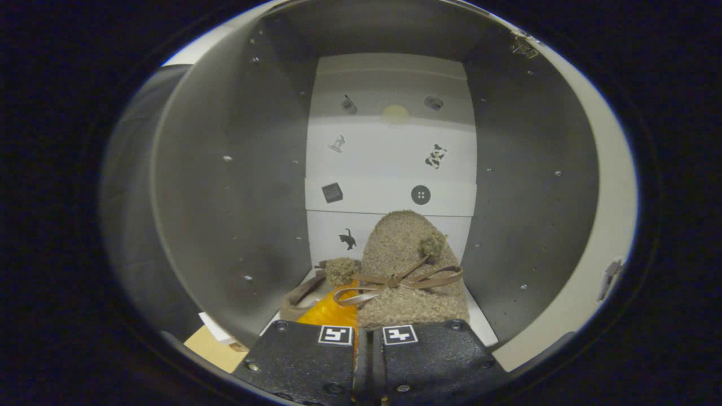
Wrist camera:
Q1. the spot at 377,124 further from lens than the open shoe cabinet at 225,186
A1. yes

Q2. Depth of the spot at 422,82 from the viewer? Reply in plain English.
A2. The camera is 28.1 centimeters from the spot at 422,82.

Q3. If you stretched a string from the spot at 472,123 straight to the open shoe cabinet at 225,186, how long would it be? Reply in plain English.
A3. Straight line: 43.2 centimeters.

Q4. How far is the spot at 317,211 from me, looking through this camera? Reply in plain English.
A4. The spot at 317,211 sits about 35.6 centimeters away.

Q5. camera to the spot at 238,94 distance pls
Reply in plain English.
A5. Maybe 13.2 centimeters.

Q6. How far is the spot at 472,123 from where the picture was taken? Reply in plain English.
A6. Close to 28.8 centimeters.

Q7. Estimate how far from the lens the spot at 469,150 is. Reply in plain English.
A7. Approximately 30.2 centimeters.

